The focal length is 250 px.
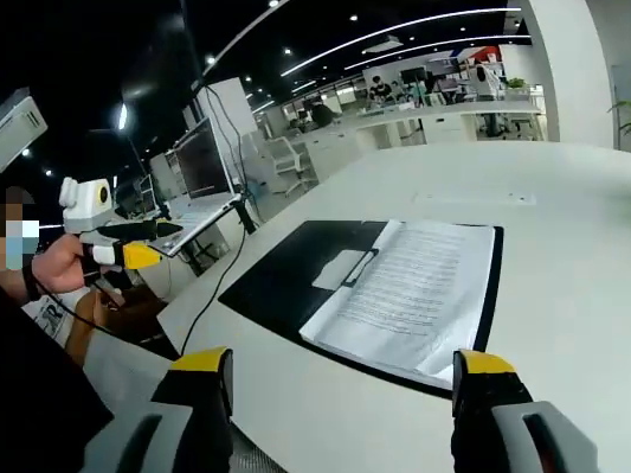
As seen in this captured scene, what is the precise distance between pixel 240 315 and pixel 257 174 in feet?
12.301

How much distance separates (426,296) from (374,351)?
0.109m

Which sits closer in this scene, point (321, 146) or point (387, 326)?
point (387, 326)

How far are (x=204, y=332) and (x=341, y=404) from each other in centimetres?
29.3

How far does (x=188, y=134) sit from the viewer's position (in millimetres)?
673

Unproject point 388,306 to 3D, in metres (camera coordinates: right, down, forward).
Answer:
(0.098, 0.094, 0.318)

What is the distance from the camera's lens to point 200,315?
453mm

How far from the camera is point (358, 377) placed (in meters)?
0.250

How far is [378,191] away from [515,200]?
0.406m

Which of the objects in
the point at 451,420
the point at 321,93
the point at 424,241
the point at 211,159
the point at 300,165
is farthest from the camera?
the point at 321,93

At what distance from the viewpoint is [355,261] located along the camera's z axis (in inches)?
17.74

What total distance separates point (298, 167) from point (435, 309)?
311.4 cm

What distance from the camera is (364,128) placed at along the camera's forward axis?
8.876 feet

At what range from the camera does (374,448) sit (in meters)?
0.168

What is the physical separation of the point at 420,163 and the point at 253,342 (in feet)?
2.847

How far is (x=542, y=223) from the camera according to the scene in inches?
13.63

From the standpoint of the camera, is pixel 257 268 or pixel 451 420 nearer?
pixel 451 420

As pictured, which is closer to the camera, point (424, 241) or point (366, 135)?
point (424, 241)

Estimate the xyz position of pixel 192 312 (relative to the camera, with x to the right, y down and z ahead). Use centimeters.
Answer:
(-26.7, 15.8, 47.4)

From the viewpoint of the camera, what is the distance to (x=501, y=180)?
56.1cm

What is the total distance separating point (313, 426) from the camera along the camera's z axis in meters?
0.210

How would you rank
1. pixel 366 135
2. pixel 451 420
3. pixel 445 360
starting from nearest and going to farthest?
pixel 451 420
pixel 445 360
pixel 366 135

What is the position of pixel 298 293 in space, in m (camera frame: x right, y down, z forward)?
(-0.029, 0.098, 0.424)
